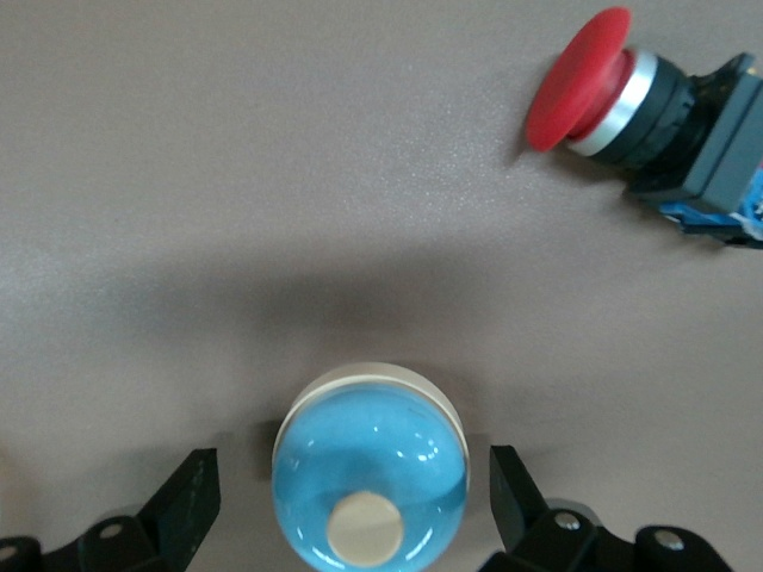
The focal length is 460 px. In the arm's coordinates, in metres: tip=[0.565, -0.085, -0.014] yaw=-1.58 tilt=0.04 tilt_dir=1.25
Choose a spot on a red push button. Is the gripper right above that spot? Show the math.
Red push button: pixel (595, 79)
Where the gripper would land: (353, 455)
Offset right in the image ~ 0.063 m
Offset up in the image ~ 0.113 m
Image right, in the arm's axes = (cos(yaw), sin(yaw)) = (cos(-1.58), sin(-1.58)) = (-0.009, -1.000)
Image up, in the arm's axes = (-sin(yaw), cos(yaw)) = (1.000, -0.009)
Move = offset right * image right + offset up * image up = 0.063 * (-0.009, -1.000) + 0.113 * (1.000, -0.009) = (0.112, -0.064) m
Goal = tip + move = (0.565, -0.085) + (0.112, -0.064) = (0.677, -0.149) m
Length of the move = sqrt(0.112**2 + (-0.064)**2) = 0.129 m
Lined up (within 0.02 m)? 0.129 >= 0.02, so no
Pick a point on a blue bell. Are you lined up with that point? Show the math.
Blue bell: pixel (368, 478)
Where the gripper would land: (353, 455)
Offset right in the image ~ 0.008 m
Offset up in the image ~ 0.014 m (measured in the arm's xy plane; from this camera angle, the point appears below the landing spot)
Image right, in the arm's axes = (cos(yaw), sin(yaw)) = (cos(-1.58), sin(-1.58)) = (-0.009, -1.000)
Image up, in the arm's axes = (-sin(yaw), cos(yaw)) = (1.000, -0.009)
Move = offset right * image right + offset up * image up = 0.008 * (-0.009, -1.000) + 0.014 * (1.000, -0.009) = (0.014, -0.008) m
Goal = tip + move = (0.565, -0.085) + (0.014, -0.008) = (0.579, -0.093) m
Length of the move = sqrt(0.014**2 + (-0.008)**2) = 0.016 m
Lined up (within 0.02 m)? 0.016 < 0.02, so yes
